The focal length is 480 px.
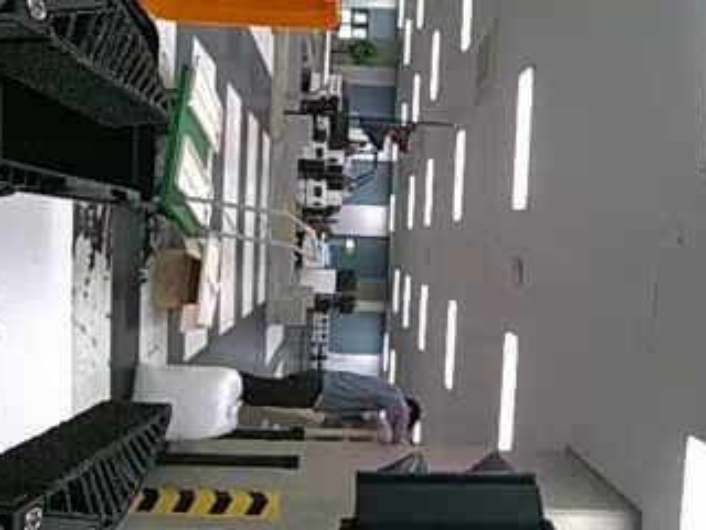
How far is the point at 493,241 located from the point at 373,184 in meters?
7.759

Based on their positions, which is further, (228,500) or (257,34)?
(257,34)

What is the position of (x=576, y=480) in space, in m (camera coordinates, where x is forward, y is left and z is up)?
(2.856, -1.341, -1.291)

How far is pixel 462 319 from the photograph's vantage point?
21.229 ft

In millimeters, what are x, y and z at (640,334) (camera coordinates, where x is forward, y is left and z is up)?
(2614, -1578, -382)

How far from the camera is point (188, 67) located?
2631 millimetres

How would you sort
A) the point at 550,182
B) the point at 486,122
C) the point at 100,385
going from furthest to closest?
the point at 486,122
the point at 550,182
the point at 100,385

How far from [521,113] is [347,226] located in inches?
338.76

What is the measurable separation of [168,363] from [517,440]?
3068 millimetres

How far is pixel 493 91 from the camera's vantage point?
5.586 meters

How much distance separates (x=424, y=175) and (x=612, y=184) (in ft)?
22.785

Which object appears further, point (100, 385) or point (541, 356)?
point (541, 356)

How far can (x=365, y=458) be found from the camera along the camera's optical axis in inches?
113.87

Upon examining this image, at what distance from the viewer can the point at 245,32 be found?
4.839 metres

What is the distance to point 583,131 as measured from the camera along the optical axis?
3383 millimetres

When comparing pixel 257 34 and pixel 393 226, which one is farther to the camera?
pixel 393 226

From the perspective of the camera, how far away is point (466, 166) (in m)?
6.673

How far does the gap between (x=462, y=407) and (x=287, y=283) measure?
3205 millimetres

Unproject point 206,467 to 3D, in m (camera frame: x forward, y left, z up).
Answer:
(2.623, 0.807, -1.113)

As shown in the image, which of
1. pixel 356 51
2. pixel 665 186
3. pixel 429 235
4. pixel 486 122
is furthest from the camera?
pixel 356 51

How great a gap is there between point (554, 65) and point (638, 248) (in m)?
1.995

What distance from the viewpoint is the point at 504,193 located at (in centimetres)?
502.1

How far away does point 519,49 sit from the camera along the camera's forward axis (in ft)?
15.674
